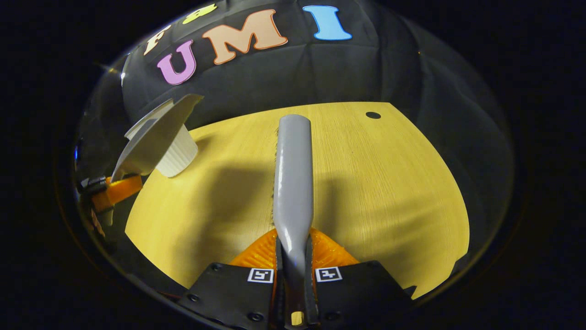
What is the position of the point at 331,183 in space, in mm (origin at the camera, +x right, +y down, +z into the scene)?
(69, 7, 241)

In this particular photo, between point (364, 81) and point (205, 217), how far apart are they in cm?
69.0

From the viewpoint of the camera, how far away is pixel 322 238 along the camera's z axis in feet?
0.372

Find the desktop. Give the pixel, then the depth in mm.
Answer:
(389, 192), 210 mm

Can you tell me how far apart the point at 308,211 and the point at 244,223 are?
0.147 metres

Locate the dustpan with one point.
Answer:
(154, 137)

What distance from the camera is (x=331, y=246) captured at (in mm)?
102

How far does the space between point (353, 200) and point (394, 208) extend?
72mm

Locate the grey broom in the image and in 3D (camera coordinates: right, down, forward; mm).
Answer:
(293, 178), at (3, -1, 121)

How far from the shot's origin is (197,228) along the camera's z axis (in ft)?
0.743

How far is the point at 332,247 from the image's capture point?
0.330ft

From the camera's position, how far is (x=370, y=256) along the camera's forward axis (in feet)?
0.512

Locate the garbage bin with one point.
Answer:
(181,153)

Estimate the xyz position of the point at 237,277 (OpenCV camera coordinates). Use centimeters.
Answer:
(-2.8, 6.0, 6.1)

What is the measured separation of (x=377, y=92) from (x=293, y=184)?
616 millimetres

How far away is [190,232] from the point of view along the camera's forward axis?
0.222 metres

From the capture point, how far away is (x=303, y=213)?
11.2 centimetres

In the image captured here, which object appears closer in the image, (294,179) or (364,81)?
(294,179)

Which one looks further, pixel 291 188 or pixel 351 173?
pixel 351 173

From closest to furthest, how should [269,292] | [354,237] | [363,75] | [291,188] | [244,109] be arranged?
[269,292]
[291,188]
[354,237]
[363,75]
[244,109]

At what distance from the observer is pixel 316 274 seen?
65 mm
